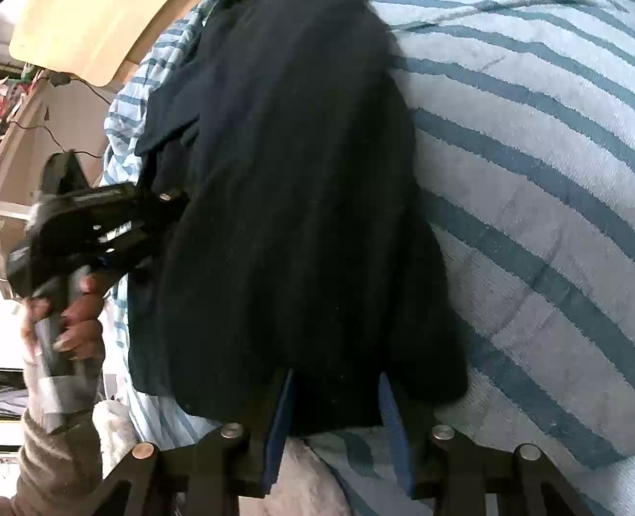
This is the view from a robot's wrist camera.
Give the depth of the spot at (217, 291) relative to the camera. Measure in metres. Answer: 0.147 m
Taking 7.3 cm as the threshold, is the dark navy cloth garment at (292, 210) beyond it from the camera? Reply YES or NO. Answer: YES
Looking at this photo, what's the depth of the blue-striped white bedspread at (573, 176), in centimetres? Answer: 8.5 cm
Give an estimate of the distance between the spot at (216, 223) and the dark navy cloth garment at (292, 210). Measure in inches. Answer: 2.0 in
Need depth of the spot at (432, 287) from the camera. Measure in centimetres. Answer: 10.8 cm
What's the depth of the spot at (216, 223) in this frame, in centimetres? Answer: 15.8 cm
